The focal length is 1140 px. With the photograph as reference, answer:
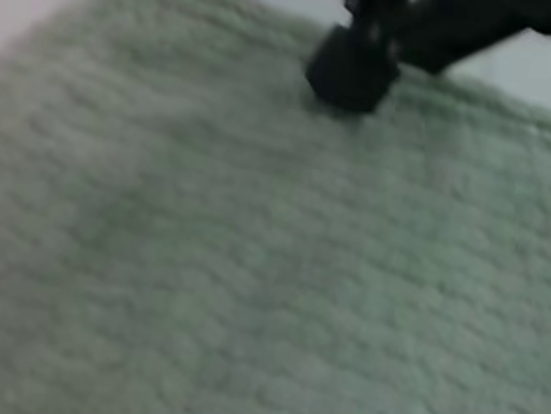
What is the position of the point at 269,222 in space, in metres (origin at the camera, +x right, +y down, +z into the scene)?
(-0.001, 0.004, 0.279)

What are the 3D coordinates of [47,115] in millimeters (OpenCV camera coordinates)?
(-57, -23, 298)

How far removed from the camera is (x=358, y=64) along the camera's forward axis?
12.32 inches

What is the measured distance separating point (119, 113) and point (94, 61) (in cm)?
2.4

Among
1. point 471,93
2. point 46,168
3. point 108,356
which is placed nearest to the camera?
point 108,356

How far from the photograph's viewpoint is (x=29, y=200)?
0.898 feet

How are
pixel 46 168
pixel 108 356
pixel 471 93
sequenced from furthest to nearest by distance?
pixel 471 93
pixel 46 168
pixel 108 356

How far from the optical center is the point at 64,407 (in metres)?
0.23

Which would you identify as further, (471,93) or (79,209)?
(471,93)

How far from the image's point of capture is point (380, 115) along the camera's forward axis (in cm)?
32.0

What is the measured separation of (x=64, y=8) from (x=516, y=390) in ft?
0.56

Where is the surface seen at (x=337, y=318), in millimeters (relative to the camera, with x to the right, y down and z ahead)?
(14, 25, 258)

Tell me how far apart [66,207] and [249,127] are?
0.187 feet

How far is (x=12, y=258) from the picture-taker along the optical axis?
259mm

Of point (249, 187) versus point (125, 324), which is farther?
point (249, 187)

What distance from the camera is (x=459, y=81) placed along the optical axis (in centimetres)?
33.4

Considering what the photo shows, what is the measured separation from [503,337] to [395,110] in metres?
0.09

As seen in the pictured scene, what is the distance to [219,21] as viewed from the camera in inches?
13.51

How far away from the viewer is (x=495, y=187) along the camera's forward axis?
302mm

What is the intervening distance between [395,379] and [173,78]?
0.378 ft

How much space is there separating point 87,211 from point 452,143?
0.10 m

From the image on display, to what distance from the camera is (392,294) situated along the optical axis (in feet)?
0.87

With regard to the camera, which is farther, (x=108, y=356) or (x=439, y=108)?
(x=439, y=108)
